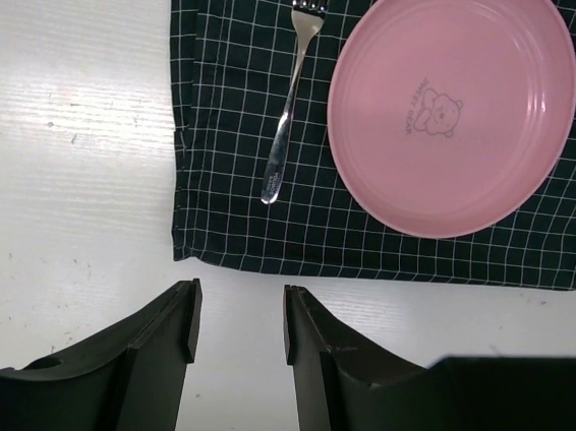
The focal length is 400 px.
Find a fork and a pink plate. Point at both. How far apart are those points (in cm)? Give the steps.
Fork: pixel (310, 15), depth ≈ 29.4 cm
Pink plate: pixel (453, 91), depth ≈ 31.9 cm
Difference in the image plane ≈ 12.7 cm
Depth difference = 31.9 - 29.4 = 2.5 cm
Straight-line distance = √(difference in the image plane² + depth difference²) = √(12.7² + 2.5²) = 12.9 cm
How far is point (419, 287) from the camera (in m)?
0.371
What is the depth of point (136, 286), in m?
0.344
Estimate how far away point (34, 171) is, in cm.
31.0
